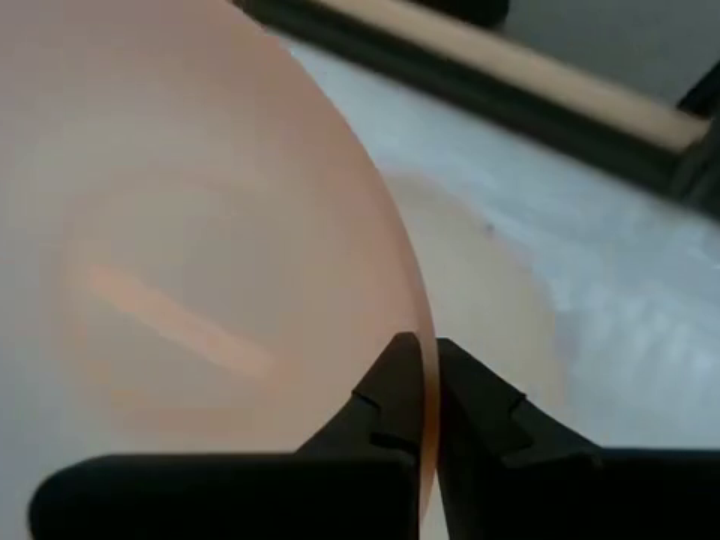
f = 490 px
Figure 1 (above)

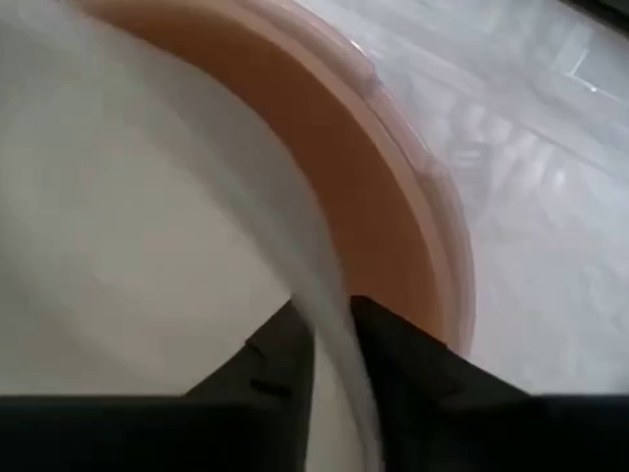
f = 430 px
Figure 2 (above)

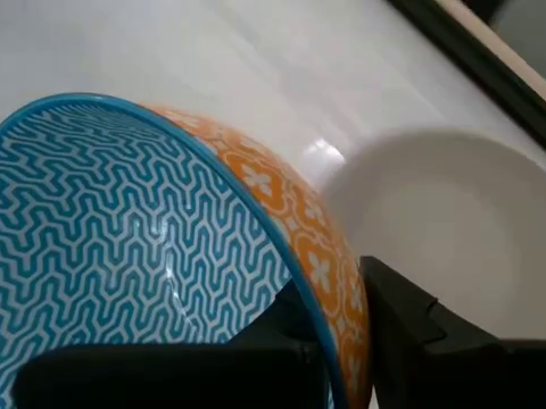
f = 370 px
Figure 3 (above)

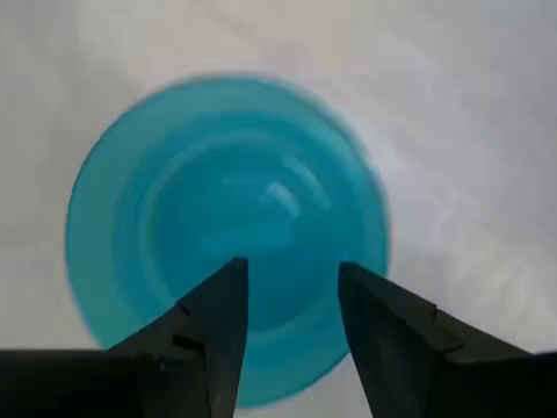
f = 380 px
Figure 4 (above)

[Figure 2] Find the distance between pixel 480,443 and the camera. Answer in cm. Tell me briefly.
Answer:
Pixel 480,443 sits 5 centimeters from the camera.
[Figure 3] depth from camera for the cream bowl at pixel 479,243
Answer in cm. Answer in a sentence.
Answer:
The distance between the lens and the cream bowl at pixel 479,243 is 29 centimeters.
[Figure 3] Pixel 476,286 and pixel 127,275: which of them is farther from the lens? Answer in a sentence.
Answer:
Between pixel 476,286 and pixel 127,275, the more distant from the lens is pixel 476,286.
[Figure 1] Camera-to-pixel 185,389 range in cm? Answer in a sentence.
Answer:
From where the picture was taken, pixel 185,389 is about 15 centimeters away.
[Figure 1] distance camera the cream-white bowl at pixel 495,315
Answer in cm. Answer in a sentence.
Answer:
Looking through the camera, the cream-white bowl at pixel 495,315 is about 27 centimeters away.
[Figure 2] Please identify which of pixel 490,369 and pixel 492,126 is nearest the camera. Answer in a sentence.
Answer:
Between pixel 490,369 and pixel 492,126, the lens is nearest to pixel 492,126.
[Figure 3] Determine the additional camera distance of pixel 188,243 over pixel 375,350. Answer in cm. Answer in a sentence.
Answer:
Subtracting the depth of pixel 375,350 from that of pixel 188,243 gives 6 centimeters.
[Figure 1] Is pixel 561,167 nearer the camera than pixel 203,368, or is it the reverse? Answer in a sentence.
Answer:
Comparing pixel 561,167 with pixel 203,368, the nearer to the camera is pixel 203,368.
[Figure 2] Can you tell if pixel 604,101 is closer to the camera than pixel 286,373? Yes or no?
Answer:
No.
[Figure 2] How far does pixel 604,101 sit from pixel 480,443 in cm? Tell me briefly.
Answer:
Straight-line distance, pixel 480,443 to pixel 604,101: 18 centimeters.
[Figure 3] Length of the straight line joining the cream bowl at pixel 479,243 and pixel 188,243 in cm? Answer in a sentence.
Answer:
In the real scene, the cream bowl at pixel 479,243 and pixel 188,243 are separated by 25 centimeters, point to point.
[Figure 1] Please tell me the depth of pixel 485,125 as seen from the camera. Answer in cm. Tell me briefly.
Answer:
Pixel 485,125 lies at roughly 27 centimeters from the camera.
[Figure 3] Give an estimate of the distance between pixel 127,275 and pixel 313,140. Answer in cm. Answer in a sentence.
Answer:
Taking depth into account, pixel 127,275 and pixel 313,140 are 22 centimeters apart.
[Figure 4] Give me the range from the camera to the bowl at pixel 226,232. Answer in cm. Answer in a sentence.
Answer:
In camera coordinates, the bowl at pixel 226,232 has a depth of 16 centimeters.
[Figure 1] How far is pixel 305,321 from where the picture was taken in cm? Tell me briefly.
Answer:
The distance between the lens and pixel 305,321 is 14 centimeters.
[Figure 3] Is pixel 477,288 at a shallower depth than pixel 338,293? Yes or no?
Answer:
No.
